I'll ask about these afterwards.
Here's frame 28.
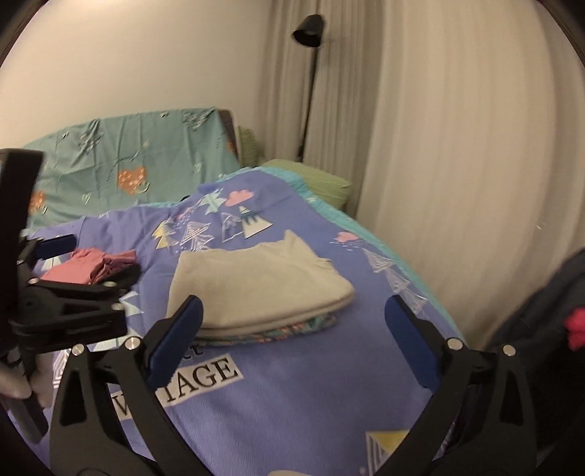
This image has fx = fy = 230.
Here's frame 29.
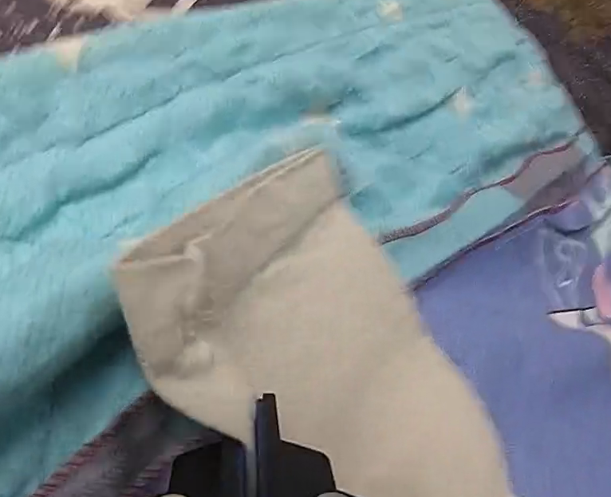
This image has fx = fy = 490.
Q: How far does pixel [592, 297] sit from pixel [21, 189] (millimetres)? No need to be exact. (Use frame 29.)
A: roughly 356 mm
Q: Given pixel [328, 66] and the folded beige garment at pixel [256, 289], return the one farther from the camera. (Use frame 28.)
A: pixel [328, 66]
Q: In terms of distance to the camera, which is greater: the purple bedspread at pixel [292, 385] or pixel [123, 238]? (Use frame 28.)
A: pixel [123, 238]
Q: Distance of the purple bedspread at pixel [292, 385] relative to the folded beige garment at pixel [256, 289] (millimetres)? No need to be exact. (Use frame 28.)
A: roughly 128 mm
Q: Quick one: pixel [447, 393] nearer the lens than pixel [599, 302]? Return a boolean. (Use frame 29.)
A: true
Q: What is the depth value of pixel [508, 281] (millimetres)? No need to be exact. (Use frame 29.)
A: roughly 249 mm
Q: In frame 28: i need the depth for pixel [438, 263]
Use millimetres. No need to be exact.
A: roughly 711 mm
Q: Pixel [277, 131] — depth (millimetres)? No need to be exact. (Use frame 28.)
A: roughly 1266 mm
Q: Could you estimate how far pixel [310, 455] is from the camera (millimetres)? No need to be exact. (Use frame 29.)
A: roughly 89 mm
